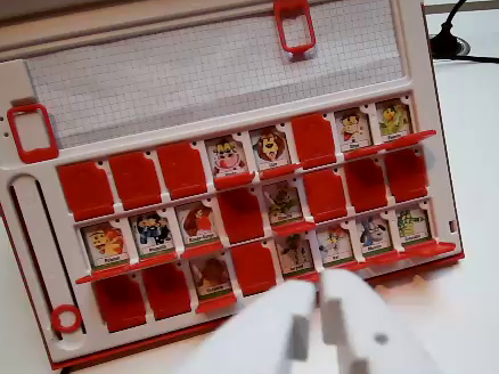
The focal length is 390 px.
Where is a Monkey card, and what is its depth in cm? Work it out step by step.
Position in the image: (269, 140)
Opposite edges: (265, 128), (275, 167)
Size in pixels = sqrt((275 - 265)^2 + (167 - 128)^2) = 40 px
True size: about 2.8 cm
Distance from the camera = focal length * true size / size in pixels = 390 * 2.8 / 40 = 27.3 cm
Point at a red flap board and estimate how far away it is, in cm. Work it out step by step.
Position in the image: (84, 183)
Opposite edges: (80, 163), (93, 216)
Size in pixels = sqrt((93 - 80)^2 + (216 - 163)^2) = 55 px
True size: about 3.5 cm
Distance from the camera = focal length * true size / size in pixels = 390 * 3.5 / 55 = 24.8 cm
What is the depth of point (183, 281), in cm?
27.6
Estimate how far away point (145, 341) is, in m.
0.28
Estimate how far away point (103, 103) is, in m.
0.26
